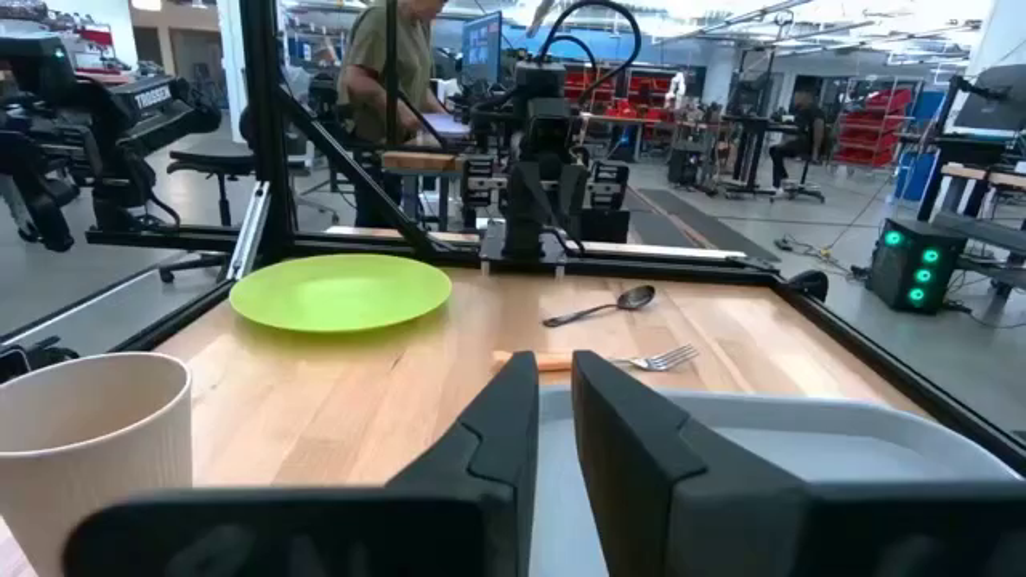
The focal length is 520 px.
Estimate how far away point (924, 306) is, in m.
3.038
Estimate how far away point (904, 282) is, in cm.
302.5
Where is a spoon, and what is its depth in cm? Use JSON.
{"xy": [638, 295], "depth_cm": 68.5}
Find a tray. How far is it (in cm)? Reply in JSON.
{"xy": [828, 439], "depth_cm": 40.7}
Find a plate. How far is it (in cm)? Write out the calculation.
Pixel: (337, 294)
Edges: (231, 294), (449, 294)
Size in the image = 449 - 231 = 218 px
Physical size: about 24.1 cm
Distance = focal length * physical size / size in the image = 520 * 24.1 / 218 = 57.5 cm
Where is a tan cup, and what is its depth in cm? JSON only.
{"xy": [93, 411], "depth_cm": 25.3}
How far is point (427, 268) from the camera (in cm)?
68.5
